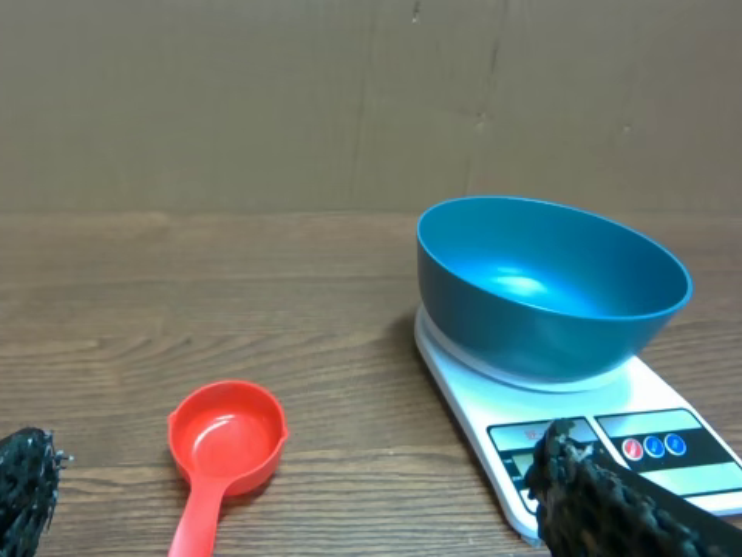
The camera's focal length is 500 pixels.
Operator: To slide the blue bowl at (552,288) to the nearest side edge of the photo, which way should it move, left or right?
(A) right
(B) left
Robot: A
Operator: Panning which way, left or right, would be a mistake if you want the white scale at (631,415) centred in the shot?
(A) left
(B) right
Robot: A
Operator: If the blue bowl at (552,288) were slid straight up to the top edge of the photo, would it still be in the left half?
(A) yes
(B) no
Robot: B
